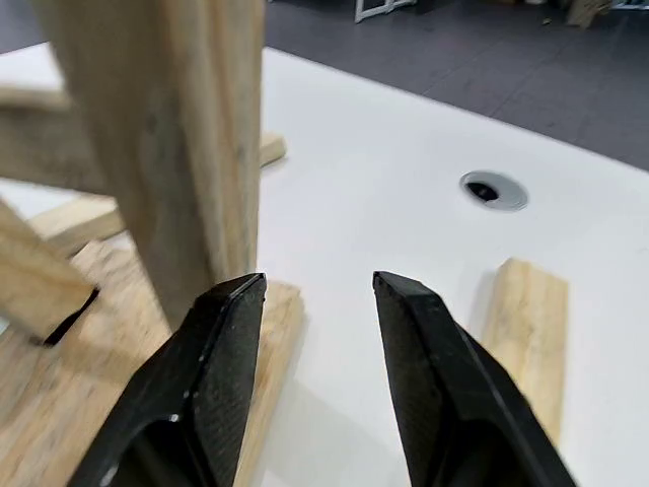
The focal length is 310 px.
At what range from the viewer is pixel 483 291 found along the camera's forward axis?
20.3 cm

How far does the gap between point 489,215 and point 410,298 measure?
0.708 ft

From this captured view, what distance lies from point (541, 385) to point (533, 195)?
18.3 cm

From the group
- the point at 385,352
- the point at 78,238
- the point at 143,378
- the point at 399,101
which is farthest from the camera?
the point at 399,101

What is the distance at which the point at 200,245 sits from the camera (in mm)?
82

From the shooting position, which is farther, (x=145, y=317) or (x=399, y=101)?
(x=399, y=101)

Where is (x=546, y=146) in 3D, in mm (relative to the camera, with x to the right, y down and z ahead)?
(228, -118, 314)

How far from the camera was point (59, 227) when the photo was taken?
20.4 centimetres

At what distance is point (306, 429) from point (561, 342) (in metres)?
0.14

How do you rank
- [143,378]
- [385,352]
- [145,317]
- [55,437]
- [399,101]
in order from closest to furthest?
[143,378] < [385,352] < [55,437] < [145,317] < [399,101]

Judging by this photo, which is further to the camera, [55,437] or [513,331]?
[513,331]

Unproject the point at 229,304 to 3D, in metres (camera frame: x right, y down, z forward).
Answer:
(-0.021, 0.010, 0.070)

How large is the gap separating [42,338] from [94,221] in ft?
0.30

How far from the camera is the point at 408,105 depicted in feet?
1.19

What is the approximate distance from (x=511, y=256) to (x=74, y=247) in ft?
1.00

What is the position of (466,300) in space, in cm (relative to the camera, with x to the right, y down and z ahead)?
(9.3, 2.5, 19.8)

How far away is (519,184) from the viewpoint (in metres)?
0.28

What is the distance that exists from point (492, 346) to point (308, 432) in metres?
0.10

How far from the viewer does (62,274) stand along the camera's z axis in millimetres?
151

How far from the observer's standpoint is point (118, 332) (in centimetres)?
15.6

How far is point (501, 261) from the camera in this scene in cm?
21.8

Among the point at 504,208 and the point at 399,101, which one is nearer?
the point at 504,208

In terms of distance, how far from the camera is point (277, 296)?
0.521 feet
